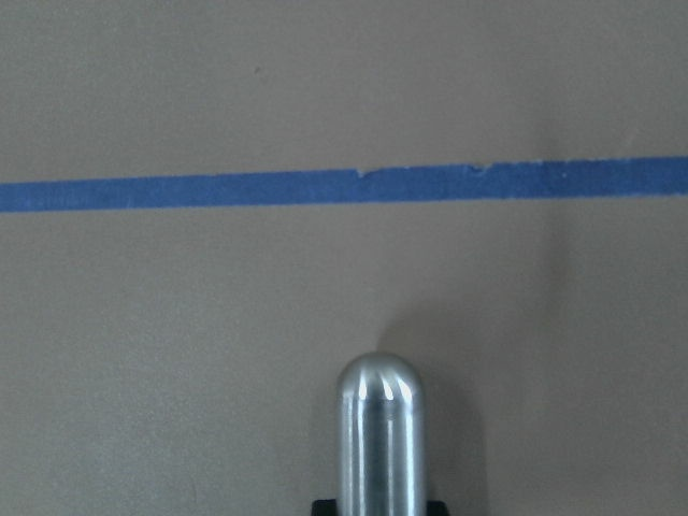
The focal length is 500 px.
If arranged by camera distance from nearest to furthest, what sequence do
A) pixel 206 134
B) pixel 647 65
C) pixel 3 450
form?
1. pixel 647 65
2. pixel 206 134
3. pixel 3 450

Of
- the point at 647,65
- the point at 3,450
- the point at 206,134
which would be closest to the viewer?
the point at 647,65

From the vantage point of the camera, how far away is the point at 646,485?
139mm

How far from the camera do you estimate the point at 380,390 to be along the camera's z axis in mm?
130

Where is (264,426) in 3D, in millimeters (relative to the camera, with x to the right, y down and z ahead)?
(-26, 54, 162)

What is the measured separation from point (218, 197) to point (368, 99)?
0.176 feet

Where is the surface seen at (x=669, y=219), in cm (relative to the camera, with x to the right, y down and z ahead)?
(8.3, -1.1, 12.8)

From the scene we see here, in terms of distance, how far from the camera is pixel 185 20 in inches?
5.76

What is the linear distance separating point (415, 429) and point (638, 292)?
6.9 cm

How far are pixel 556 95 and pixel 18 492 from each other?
23.0cm

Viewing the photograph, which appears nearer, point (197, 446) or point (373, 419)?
point (373, 419)

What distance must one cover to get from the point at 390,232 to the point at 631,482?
0.320ft

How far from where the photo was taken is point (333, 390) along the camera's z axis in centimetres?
15.5

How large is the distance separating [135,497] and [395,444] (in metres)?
0.11

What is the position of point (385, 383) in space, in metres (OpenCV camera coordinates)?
(0.011, 0.032, 0.130)

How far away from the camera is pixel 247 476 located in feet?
0.55

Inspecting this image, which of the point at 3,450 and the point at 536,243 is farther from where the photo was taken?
the point at 3,450

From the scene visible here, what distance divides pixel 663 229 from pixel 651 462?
0.07m

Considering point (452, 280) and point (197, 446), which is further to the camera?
point (197, 446)

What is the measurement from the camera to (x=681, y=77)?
4.82 inches

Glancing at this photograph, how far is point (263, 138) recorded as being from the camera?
147mm

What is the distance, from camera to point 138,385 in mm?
170

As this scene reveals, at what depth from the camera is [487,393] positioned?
0.471 ft
